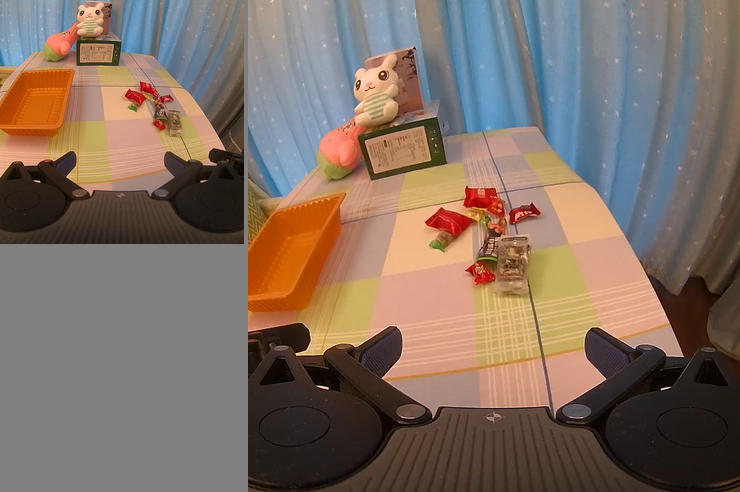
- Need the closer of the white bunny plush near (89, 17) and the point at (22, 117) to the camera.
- The point at (22, 117), I think.
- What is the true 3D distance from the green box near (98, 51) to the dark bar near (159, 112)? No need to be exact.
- It comes to 40 cm.
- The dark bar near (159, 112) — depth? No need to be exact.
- Its depth is about 43 cm.
